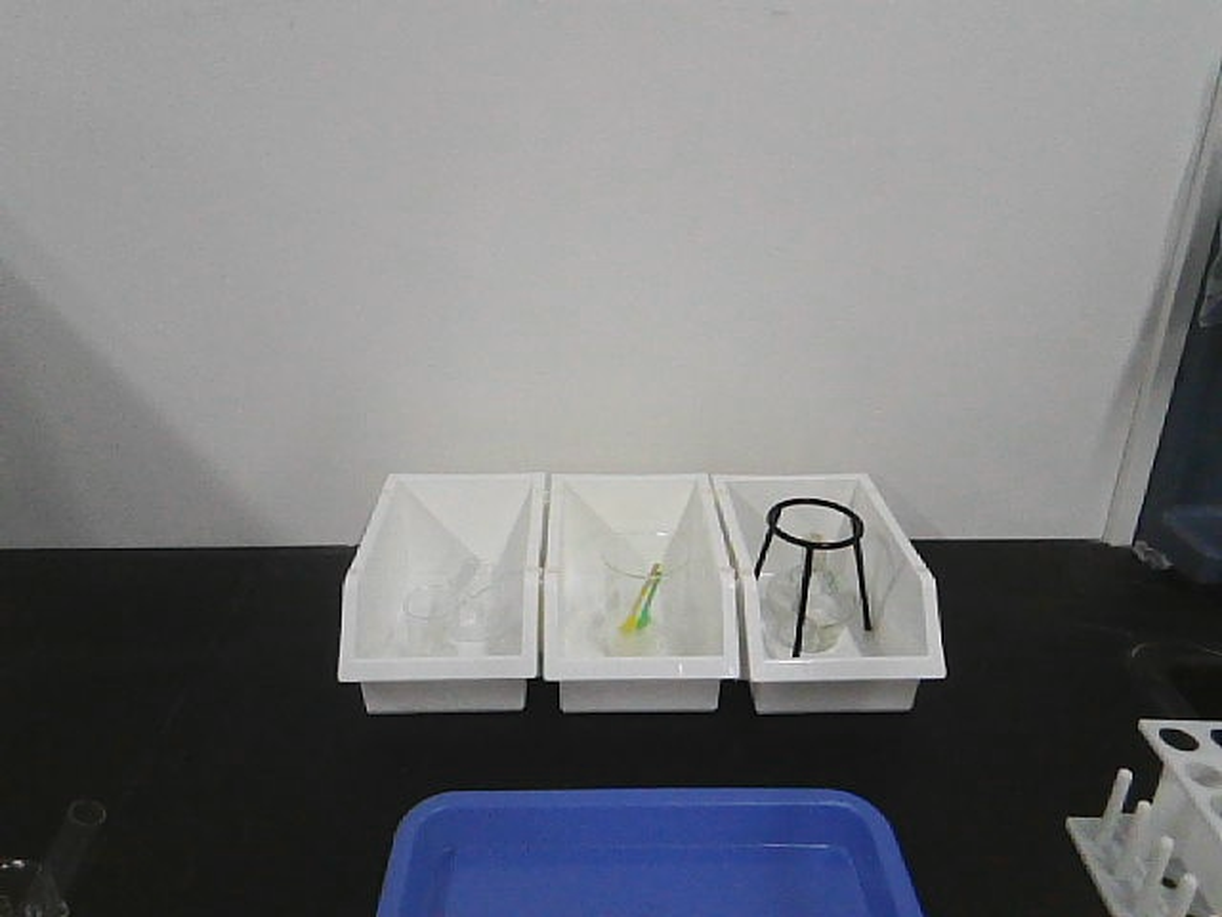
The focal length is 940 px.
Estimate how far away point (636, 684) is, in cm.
75.4
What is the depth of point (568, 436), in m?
0.97
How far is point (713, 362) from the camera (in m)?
0.94
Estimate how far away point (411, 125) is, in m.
0.84
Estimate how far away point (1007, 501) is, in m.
1.02
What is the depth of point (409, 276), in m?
0.89
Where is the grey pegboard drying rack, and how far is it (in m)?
(1180, 526), 0.964 m
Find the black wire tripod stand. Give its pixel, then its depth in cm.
(772, 518), 92.1 cm
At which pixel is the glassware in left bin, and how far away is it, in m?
(457, 618), 0.876 m
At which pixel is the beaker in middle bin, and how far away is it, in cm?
(640, 572), 93.8 cm
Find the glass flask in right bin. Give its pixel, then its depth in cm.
(825, 623), 86.3 cm
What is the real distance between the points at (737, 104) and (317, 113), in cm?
37.5
